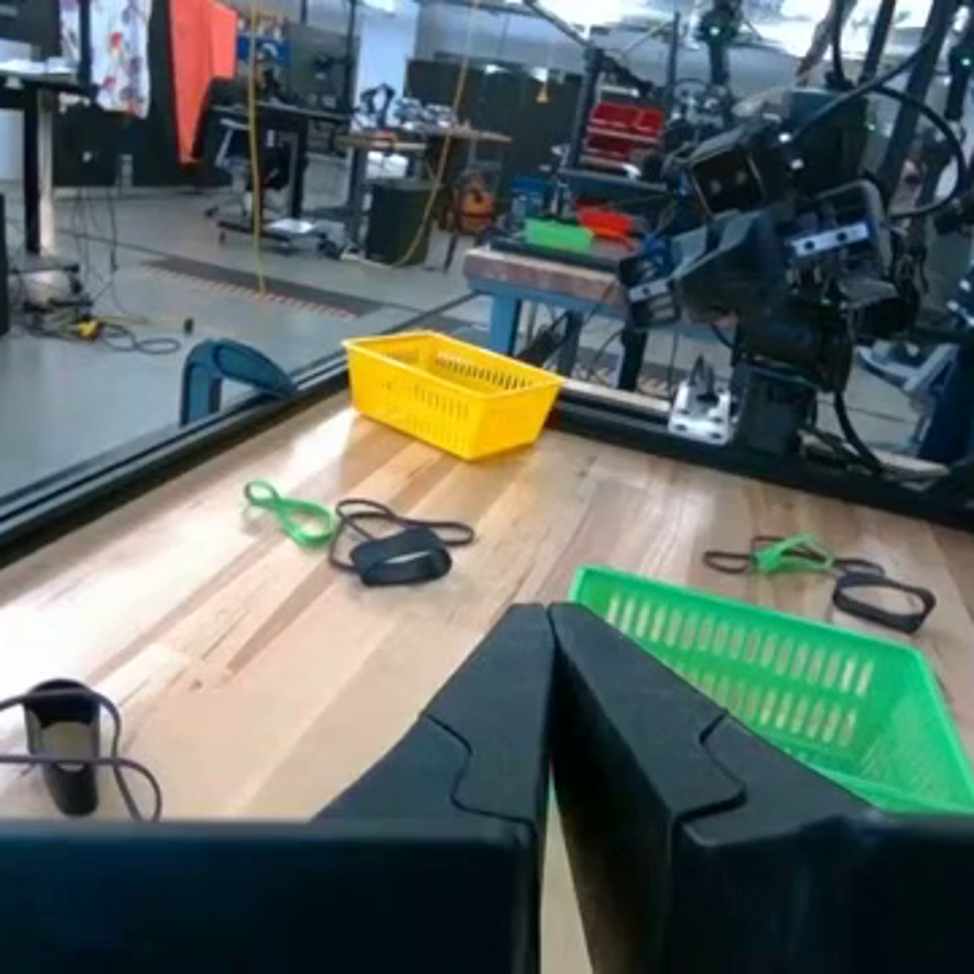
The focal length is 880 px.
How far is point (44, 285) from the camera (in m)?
4.17
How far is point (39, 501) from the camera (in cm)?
45.9
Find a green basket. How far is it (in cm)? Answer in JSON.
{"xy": [826, 688], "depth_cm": 38.4}
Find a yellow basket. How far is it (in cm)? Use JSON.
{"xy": [442, 390], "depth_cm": 64.9}
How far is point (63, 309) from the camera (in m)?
4.03
